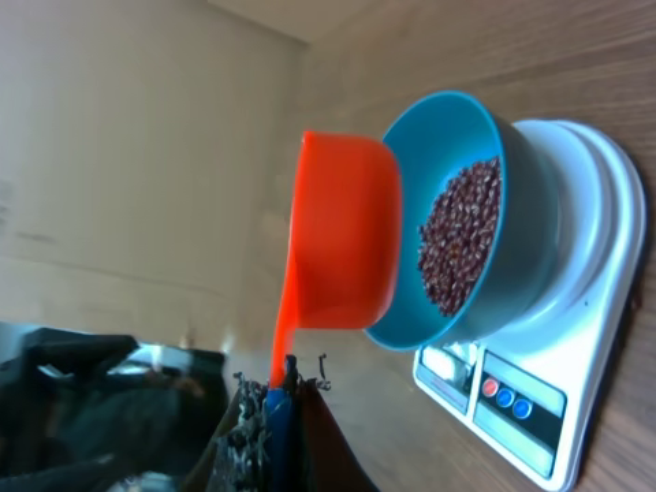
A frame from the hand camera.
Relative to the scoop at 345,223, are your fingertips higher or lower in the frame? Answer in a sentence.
The fingertips are lower in the frame.
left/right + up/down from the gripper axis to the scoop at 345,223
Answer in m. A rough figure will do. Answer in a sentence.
The sideways and vertical offset from the gripper's axis to the scoop at 345,223 is 0.01 m to the right and 0.03 m up.
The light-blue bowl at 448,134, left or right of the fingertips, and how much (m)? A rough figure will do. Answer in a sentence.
The lateral offset of the light-blue bowl at 448,134 from the gripper fingertips is 0.11 m to the right.
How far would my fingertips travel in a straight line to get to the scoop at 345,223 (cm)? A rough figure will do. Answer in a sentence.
Measured from the fingertips, the scoop at 345,223 is 5 cm away.
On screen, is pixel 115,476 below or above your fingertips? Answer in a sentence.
Pixel 115,476 appears below the fingertips in the picture.
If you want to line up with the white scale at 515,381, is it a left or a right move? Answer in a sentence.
To line up with the white scale at 515,381, the gripper must shift right.
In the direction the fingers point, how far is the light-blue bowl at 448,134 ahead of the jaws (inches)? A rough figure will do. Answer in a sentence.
In the gripper's forward direction, the gap from the tips to the light-blue bowl at 448,134 measures 10 in.
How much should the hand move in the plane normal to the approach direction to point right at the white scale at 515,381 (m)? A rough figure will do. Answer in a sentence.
To line the gripper up with the white scale at 515,381 in its own frame, it should move 0.14 m to the right and 0.13 m down.
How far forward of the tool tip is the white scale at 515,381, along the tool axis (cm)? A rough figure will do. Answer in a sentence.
Only counting the approach direction, the white scale at 515,381 is forward of the fingertip plane by 15 cm.
